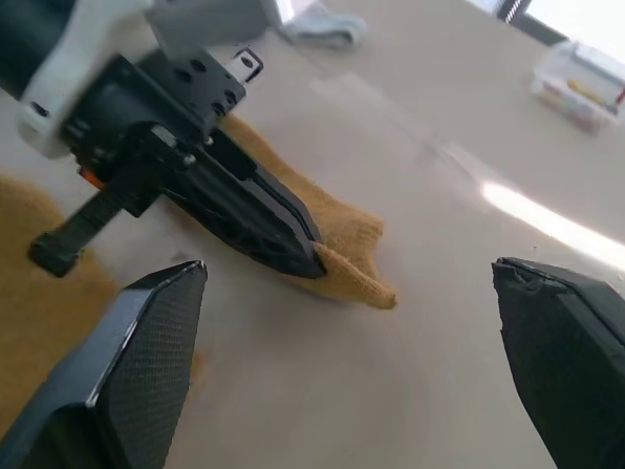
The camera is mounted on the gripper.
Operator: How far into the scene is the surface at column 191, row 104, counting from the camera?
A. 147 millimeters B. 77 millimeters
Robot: A.
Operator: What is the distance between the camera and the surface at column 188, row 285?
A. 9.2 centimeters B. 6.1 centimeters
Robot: A.
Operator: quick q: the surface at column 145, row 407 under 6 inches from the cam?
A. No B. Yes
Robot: B.
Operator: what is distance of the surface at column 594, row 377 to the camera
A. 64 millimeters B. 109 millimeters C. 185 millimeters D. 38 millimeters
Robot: A.
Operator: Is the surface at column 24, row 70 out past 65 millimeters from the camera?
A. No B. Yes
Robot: B.
